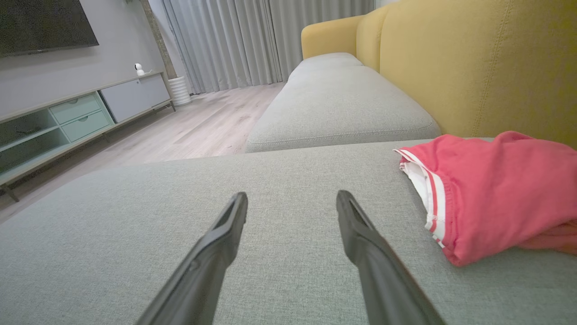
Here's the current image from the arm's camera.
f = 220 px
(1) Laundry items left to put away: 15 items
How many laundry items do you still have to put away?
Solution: I still have 15 items to put away.
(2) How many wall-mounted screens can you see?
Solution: I can see one wall-mounted screen.
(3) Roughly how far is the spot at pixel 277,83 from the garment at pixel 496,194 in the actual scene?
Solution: 365.5 centimetres.
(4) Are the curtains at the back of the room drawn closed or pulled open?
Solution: The curtains are drawn closed.
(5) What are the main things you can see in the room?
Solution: Sofa, red cloth, TV, low cabinet, curtains, white pot
